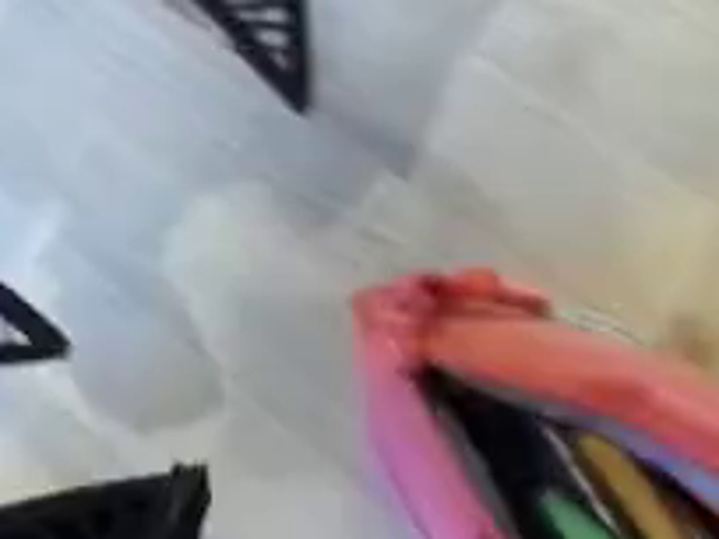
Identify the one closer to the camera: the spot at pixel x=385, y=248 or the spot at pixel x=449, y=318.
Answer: the spot at pixel x=449, y=318
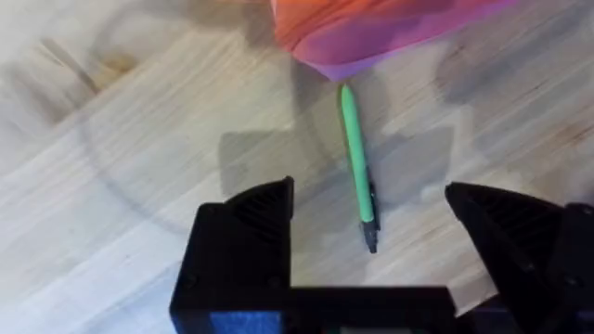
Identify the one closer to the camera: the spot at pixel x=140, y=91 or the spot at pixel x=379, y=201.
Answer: the spot at pixel x=140, y=91
